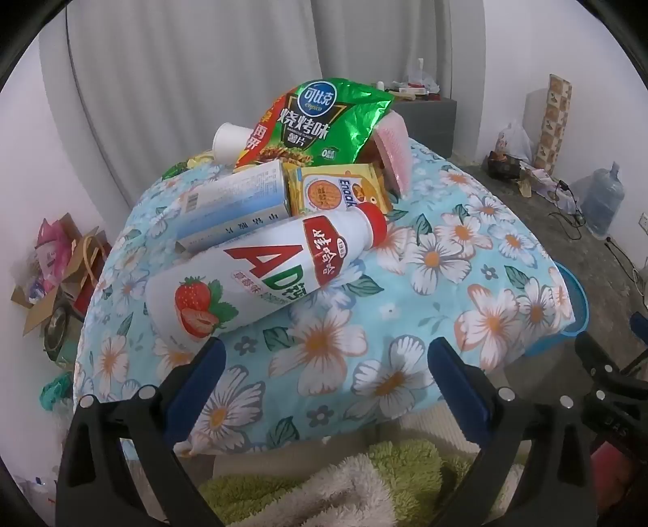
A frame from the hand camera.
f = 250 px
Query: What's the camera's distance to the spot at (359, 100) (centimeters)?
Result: 26.0 centimeters
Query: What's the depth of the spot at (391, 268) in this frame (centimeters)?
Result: 21.3 centimeters
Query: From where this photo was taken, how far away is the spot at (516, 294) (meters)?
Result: 0.177 meters
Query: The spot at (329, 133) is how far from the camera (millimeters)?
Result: 280 millimeters
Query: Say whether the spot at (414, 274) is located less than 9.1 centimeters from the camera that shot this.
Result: no
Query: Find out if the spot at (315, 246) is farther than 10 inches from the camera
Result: no
